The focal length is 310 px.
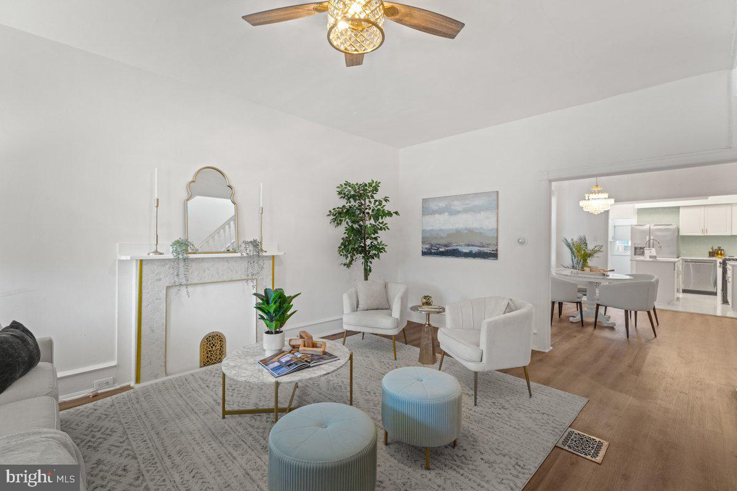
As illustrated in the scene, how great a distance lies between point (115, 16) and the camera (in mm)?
2254

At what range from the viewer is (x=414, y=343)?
13.7 feet

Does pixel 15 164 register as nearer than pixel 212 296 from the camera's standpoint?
Yes

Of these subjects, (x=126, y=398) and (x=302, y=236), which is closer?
(x=126, y=398)

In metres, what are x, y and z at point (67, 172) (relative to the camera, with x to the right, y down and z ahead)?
(-2.51, -0.61, 2.62)

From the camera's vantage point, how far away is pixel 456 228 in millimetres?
4734

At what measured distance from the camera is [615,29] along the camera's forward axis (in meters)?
2.29

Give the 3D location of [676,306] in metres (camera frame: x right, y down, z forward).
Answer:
(6.21, 1.23, 6.34)

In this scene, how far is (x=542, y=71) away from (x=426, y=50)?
115 cm

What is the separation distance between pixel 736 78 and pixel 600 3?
5.94 ft

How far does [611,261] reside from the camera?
27.4 ft

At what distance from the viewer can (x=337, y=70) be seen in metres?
2.92

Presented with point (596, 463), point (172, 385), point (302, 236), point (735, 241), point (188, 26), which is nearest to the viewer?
point (596, 463)

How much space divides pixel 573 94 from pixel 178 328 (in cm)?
472

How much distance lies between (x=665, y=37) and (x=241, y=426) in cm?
430

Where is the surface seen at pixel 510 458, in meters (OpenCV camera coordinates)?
(0.90, 1.35, 1.99)

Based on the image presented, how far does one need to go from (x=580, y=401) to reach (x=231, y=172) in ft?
13.4

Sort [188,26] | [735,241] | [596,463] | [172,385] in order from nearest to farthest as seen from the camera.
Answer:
[596,463] < [188,26] < [172,385] < [735,241]

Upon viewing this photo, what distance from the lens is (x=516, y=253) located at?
4.10m

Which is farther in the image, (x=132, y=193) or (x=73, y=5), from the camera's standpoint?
(x=132, y=193)

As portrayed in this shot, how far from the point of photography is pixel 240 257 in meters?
3.54

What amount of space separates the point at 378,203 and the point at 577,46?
9.23ft

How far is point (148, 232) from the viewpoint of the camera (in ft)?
9.84
